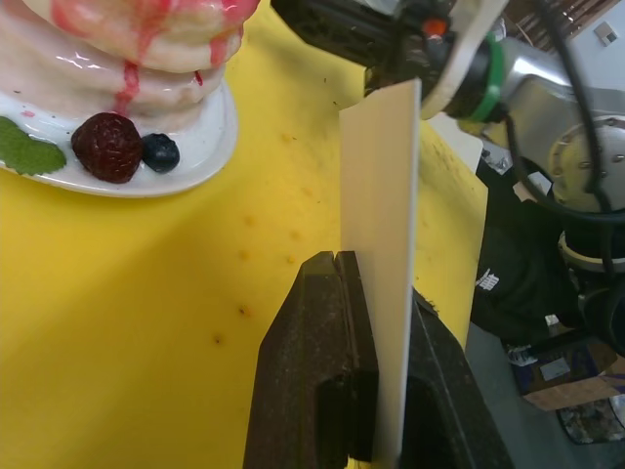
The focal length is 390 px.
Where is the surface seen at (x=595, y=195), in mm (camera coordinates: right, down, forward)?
(167, -23, 226)

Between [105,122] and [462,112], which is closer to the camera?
[105,122]

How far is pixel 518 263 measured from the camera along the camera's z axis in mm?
850

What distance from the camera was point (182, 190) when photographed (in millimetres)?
123

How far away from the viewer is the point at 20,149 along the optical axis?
96 mm

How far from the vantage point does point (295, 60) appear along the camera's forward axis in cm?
22.4

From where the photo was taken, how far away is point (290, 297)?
7.5cm

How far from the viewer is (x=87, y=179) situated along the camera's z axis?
0.10m

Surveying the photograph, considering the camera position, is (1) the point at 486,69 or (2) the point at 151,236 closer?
(2) the point at 151,236

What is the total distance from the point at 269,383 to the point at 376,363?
0.02 meters

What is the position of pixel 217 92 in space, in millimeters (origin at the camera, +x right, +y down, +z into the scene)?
(-40, -58, 159)

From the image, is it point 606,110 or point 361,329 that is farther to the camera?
point 606,110

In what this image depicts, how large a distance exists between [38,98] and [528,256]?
96.0 centimetres

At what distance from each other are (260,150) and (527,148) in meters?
0.17

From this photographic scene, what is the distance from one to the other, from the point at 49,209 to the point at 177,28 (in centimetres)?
5.9

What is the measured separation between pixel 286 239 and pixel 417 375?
10.4 centimetres

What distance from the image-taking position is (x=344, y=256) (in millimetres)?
81

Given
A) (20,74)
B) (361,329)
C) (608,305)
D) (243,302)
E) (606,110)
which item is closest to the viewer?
(361,329)

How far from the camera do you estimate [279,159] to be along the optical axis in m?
0.18

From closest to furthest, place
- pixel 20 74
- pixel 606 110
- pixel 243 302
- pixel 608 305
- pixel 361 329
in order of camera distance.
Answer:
pixel 361 329, pixel 20 74, pixel 243 302, pixel 606 110, pixel 608 305

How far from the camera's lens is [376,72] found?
22.3 cm

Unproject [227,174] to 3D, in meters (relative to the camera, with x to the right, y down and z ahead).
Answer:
(-0.034, -0.024, 0.154)
